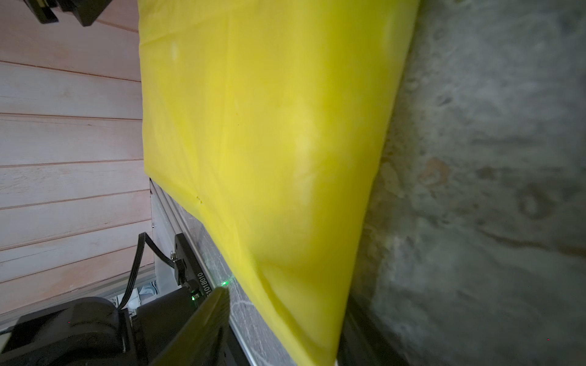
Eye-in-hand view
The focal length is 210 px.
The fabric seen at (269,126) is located 0.073 meters from the end effector's fingertips.
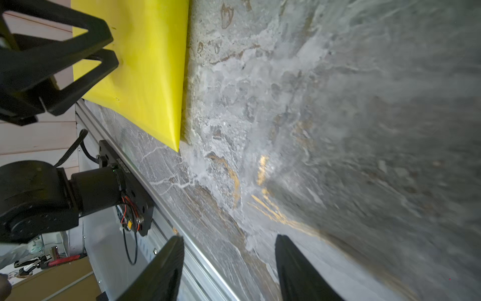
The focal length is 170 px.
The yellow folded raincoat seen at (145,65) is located 0.172 meters from the end effector's fingertips.
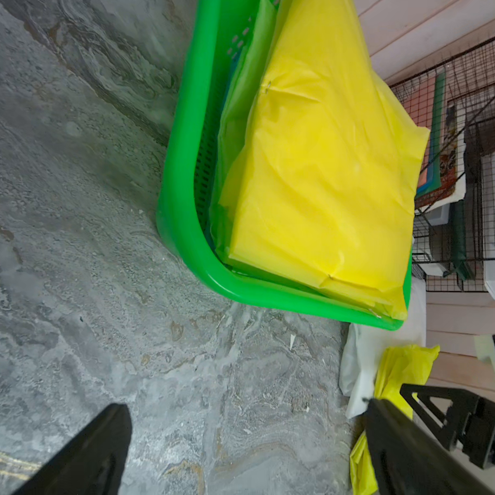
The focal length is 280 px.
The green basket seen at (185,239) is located 0.084 meters from the end effector's fingertips.
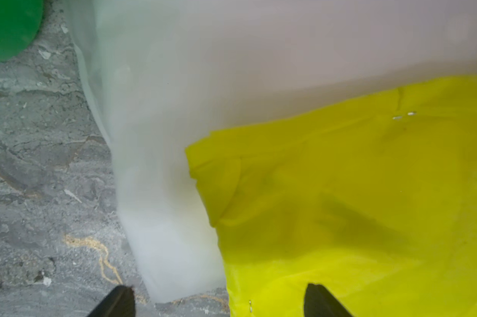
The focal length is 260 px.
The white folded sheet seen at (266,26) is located 0.106 meters from the end effector's fingertips.
